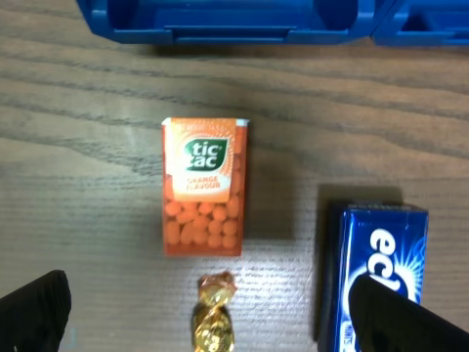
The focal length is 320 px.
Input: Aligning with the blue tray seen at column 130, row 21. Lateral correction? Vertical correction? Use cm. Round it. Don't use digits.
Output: three centimetres left, then seven centimetres up
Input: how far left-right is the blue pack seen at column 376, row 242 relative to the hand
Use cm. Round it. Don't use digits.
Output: seven centimetres right
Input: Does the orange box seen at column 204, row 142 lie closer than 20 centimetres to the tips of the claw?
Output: yes
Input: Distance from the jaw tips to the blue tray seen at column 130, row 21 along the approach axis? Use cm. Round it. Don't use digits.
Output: seven centimetres
